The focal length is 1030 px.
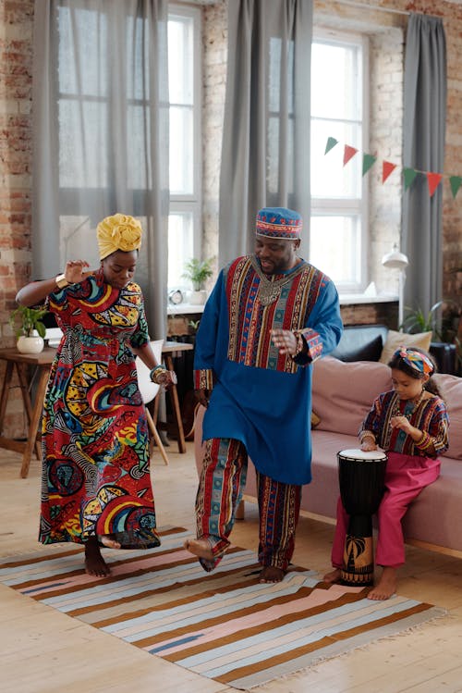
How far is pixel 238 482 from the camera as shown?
3.85 m

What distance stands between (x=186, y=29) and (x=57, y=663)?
5349 millimetres

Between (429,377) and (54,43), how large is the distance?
3535 millimetres

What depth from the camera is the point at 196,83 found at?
7.42 metres

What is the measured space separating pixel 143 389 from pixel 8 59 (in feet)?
7.17

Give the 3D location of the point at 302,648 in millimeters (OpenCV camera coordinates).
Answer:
(228, 960, 3279)

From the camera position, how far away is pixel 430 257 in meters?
8.55

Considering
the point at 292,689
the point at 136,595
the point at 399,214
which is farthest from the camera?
the point at 399,214

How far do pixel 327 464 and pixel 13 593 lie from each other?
1382mm

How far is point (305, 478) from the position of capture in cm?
387

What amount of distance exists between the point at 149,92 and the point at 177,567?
364 cm

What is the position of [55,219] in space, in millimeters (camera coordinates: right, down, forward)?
(-1076, -778, 6324)

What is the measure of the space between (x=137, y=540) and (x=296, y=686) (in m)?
1.09

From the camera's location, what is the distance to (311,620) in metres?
3.52

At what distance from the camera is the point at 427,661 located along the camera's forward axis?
10.5ft

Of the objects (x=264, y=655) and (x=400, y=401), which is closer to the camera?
(x=264, y=655)

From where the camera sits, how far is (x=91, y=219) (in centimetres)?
652

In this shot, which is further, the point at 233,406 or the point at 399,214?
the point at 399,214

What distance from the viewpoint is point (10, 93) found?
624 centimetres

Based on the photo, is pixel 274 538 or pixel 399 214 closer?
pixel 274 538

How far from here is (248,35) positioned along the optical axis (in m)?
7.17

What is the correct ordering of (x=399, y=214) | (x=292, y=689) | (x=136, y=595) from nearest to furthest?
(x=292, y=689), (x=136, y=595), (x=399, y=214)

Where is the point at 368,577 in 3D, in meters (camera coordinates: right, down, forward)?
(0.52, 0.87, 3.89)
